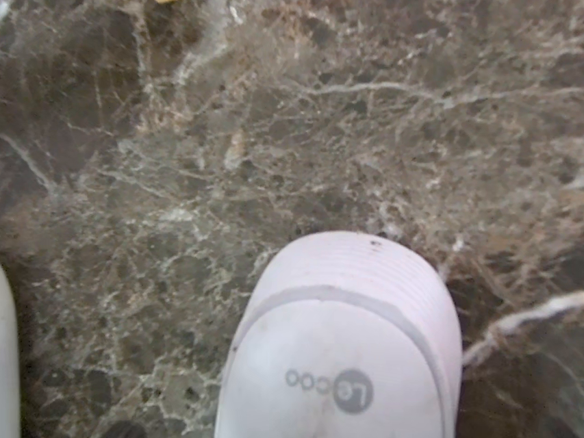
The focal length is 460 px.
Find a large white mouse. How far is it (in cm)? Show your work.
Pixel: (337, 414)
Endpoints: (218, 407), (453, 428)
Size in the image = sqrt((453 - 218)^2 + (428 - 407)^2) = 236 px
True size: about 5.6 cm
Distance = focal length * true size / size in the image = 460 * 5.6 / 236 = 10.9 cm
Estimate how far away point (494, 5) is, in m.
0.142
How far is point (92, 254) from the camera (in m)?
0.160
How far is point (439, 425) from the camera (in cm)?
10.3
